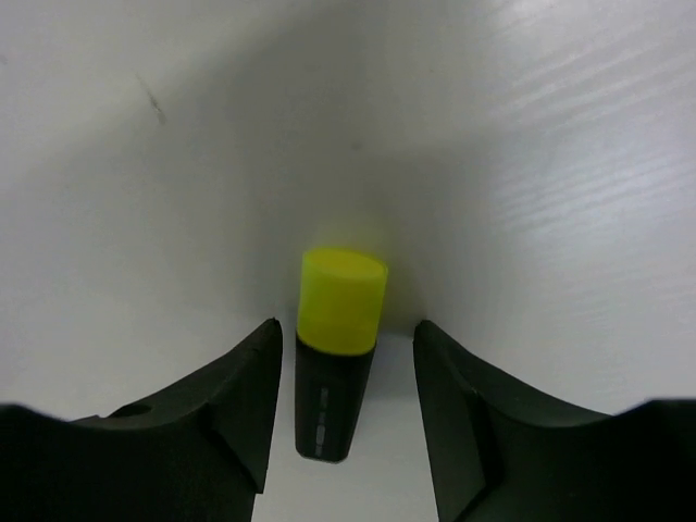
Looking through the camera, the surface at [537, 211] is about 12.2 cm away.
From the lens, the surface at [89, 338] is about 17.7 cm away.
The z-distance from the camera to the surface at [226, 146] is 12.3 cm.
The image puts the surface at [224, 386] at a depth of 8.8 cm.
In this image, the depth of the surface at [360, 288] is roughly 12.7 cm.
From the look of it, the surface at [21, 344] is 18.5 cm from the camera.
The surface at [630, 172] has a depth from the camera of 11.2 cm.
